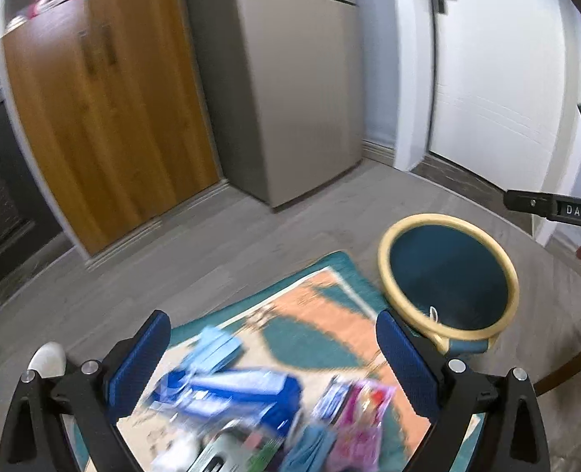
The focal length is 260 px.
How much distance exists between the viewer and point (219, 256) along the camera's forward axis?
78.4cm

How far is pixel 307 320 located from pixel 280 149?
59.9cm

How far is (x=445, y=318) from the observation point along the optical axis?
508mm

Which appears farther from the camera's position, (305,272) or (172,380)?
(305,272)

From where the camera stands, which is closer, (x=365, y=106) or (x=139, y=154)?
(x=139, y=154)

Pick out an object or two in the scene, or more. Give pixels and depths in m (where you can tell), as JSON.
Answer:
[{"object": "pale blue tissue pack", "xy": [214, 346], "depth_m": 0.273}, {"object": "white-and-green box", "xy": [227, 467]}, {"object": "rug", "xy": [310, 304], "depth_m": 0.357}, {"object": "pink packet", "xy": [360, 425], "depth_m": 0.211}, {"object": "blue wrapper", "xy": [235, 392], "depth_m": 0.228}]

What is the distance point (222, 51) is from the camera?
60.9 centimetres

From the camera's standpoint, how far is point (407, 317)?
29.8 cm

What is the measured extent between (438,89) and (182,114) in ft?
4.064

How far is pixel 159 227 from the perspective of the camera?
2.841 feet

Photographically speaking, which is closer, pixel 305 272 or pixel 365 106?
pixel 305 272

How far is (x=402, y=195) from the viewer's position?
965mm

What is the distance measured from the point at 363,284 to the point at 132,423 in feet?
1.274

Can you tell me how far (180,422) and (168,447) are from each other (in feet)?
0.253

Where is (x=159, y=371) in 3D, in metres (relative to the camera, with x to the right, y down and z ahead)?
(-0.177, 0.186, 0.283)

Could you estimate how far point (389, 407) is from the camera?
0.234 meters

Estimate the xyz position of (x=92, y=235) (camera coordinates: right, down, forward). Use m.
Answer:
(-0.667, -0.006, 0.680)

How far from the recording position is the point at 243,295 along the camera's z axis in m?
0.668
